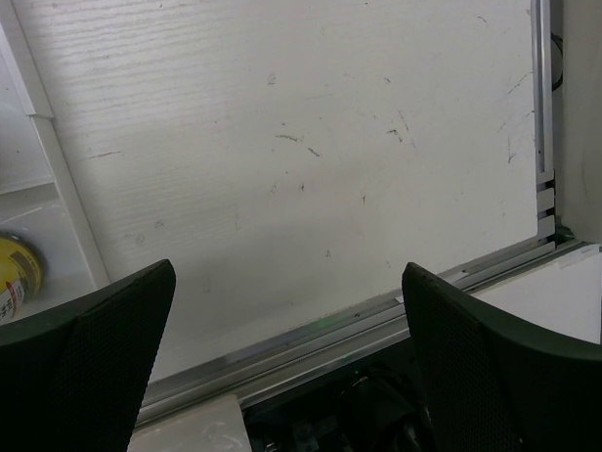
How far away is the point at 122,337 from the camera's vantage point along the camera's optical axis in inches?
4.24

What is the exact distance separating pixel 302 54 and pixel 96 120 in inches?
5.35

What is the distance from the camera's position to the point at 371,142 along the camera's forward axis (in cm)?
28.7

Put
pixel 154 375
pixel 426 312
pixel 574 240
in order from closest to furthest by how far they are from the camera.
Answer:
pixel 426 312
pixel 154 375
pixel 574 240

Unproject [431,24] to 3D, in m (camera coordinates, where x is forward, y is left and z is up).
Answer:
(0.285, -0.098, 0.150)

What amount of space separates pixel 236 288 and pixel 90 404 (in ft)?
0.596

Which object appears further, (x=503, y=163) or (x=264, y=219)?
(x=503, y=163)

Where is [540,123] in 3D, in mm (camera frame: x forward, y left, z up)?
(349, -221, 94)

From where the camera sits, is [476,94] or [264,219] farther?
[476,94]

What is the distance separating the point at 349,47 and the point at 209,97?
10.4cm

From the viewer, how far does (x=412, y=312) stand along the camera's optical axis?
0.134m

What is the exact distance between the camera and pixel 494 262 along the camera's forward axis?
0.368 meters

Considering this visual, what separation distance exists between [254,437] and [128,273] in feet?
0.537

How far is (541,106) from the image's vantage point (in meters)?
0.342

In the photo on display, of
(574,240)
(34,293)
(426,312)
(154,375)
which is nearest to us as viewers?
(426,312)

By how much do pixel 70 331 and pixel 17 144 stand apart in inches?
6.92

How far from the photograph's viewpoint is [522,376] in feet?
0.221

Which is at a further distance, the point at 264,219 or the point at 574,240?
the point at 574,240

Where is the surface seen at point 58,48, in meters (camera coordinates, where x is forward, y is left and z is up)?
(0.210, 0.133, 0.097)

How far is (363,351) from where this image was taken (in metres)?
0.323

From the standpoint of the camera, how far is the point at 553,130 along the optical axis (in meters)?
0.371

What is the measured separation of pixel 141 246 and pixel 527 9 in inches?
13.91

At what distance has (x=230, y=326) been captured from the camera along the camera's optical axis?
10.92 inches
